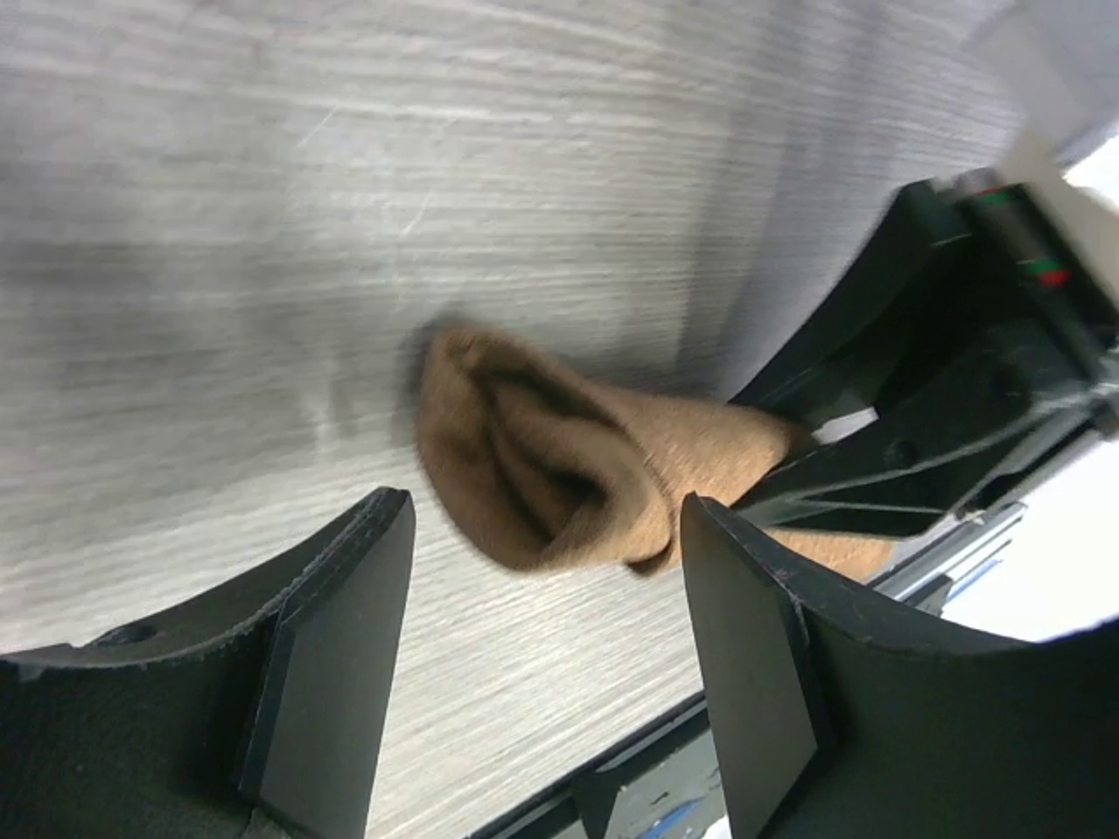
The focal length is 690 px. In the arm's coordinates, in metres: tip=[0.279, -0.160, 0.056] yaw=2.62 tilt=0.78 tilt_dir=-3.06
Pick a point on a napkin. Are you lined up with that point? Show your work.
Napkin: pixel (560, 464)
Where the gripper would land if it went straight down: (462, 450)
Gap right in the picture ≈ 0.015 m
Gap up in the picture ≈ 0.000 m
Picture right, in the arm's axes = (cos(yaw), sin(yaw)) = (cos(2.62), sin(2.62)) = (-0.867, 0.498)
Picture up, in the arm's axes = (-sin(yaw), cos(yaw)) = (-0.498, -0.867)
Move = gap right × picture right + gap up × picture up = 0.015 × (-0.867, 0.498) + 0.000 × (-0.498, -0.867) = (-0.013, 0.007) m
New position = tip + move = (0.279, -0.160) + (-0.013, 0.007) = (0.266, -0.153) m
Length of the move = √((-0.013)² + 0.007²) = 0.015 m
Lined up (within 0.02 m)? 0.015 < 0.02, so yes
